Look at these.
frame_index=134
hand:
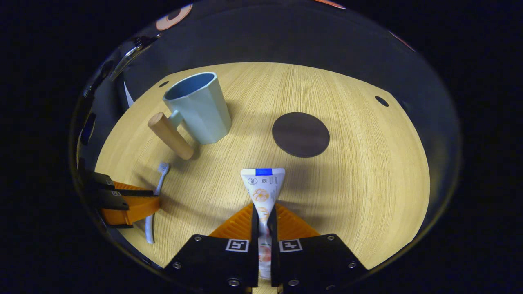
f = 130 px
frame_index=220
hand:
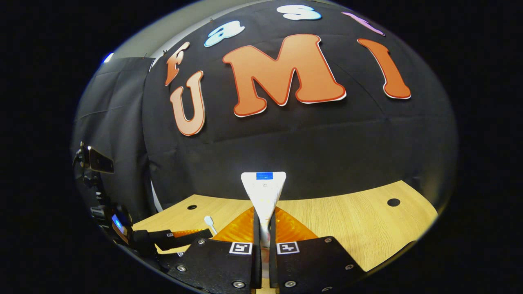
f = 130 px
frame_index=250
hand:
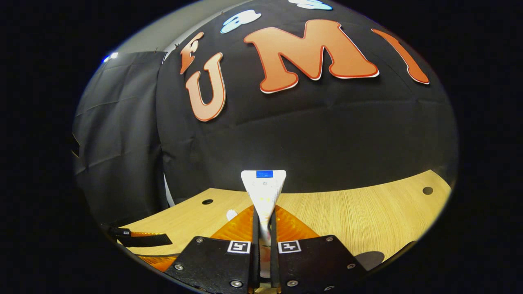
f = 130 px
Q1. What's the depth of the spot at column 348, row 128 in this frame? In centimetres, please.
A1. 30.7 cm

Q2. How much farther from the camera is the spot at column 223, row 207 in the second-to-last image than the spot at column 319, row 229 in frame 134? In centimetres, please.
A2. 42.2 cm

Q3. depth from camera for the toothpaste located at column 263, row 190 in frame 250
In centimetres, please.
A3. 12.9 cm

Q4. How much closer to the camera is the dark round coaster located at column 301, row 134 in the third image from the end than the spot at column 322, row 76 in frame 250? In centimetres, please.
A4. 9.6 cm

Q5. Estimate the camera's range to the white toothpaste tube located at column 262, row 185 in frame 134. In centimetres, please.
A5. 12.6 cm

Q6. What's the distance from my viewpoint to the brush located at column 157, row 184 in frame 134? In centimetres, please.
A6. 14.9 cm

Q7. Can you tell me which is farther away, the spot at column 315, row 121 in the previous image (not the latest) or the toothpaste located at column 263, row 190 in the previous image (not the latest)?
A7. The spot at column 315, row 121 in the previous image (not the latest)

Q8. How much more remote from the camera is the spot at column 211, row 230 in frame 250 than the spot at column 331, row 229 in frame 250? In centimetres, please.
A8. 7.4 cm

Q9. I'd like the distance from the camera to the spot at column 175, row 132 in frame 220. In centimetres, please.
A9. 59.4 cm

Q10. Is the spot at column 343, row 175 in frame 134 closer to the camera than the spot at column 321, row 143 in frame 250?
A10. Yes

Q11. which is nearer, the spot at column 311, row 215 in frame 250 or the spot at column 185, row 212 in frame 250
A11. The spot at column 311, row 215 in frame 250

